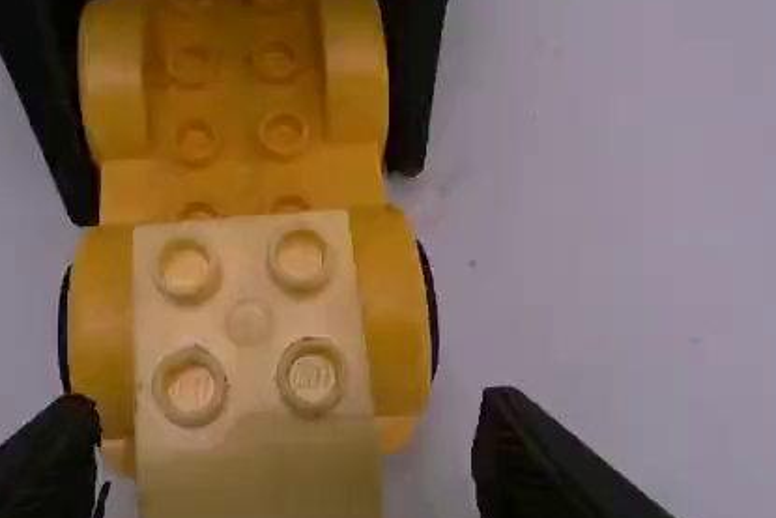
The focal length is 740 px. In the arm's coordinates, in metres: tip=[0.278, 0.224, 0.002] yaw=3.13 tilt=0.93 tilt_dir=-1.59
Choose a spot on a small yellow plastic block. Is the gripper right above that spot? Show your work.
Small yellow plastic block: at (257, 453)
Going straight down, the gripper lands at: (291, 435)
Gap right in the picture ~ -0.004 m
Gap up in the picture ~ -0.002 m
Picture right, in the arm's axes = (cos(yaw), sin(yaw)) = (cos(3.13), sin(3.13)) = (-1.000, 0.012)
Picture up, in the arm's axes = (-sin(yaw), cos(yaw)) = (-0.012, -1.000)
Move = gap right * picture right + gap up * picture up = -0.004 * (-1.000, 0.012) + (-0.002) * (-0.012, -1.000) = (0.004, 0.002) m
Goal = tip + move = (0.278, 0.224) + (0.004, 0.002) = (0.282, 0.226) m
Length of the move = sqrt(0.004**2 + 0.002**2) = 0.004 m
Lined up (within 0.02 m)? 0.004 < 0.02, so yes
